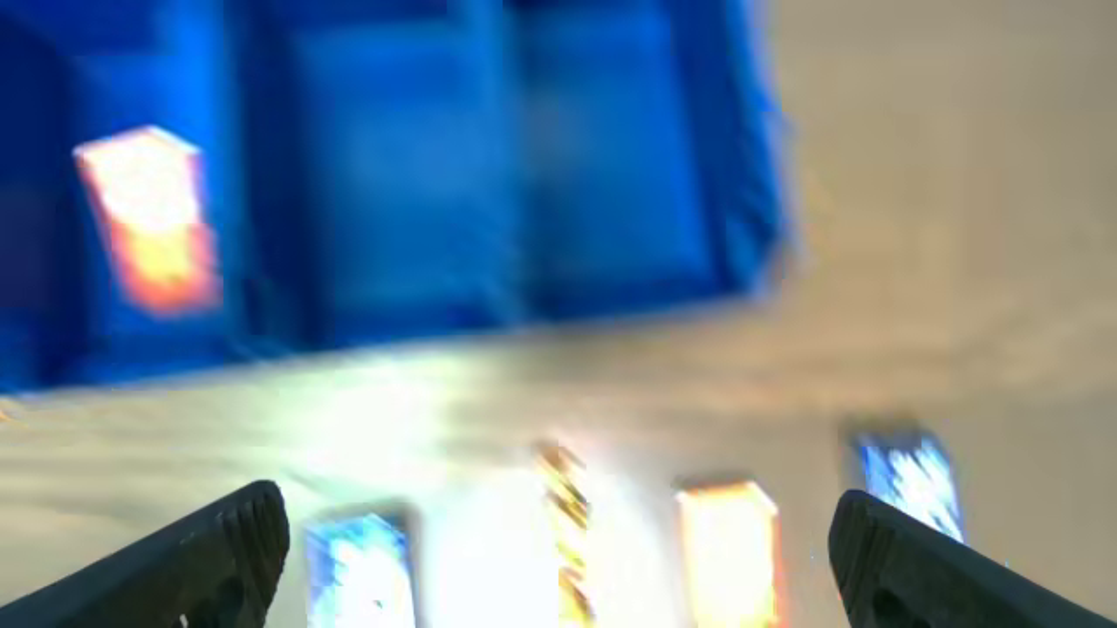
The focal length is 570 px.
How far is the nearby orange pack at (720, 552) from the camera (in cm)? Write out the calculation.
True size ~ 4.7 cm
Edge pixels: (681, 552), (779, 552)
Apparent size = 779 - 681 = 98 px
Distance from the camera = focal length * true size / apparent size = 570 * 4.7 / 98 = 27.3 cm
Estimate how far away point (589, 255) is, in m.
0.279
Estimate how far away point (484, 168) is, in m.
0.280
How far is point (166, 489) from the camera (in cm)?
26.9
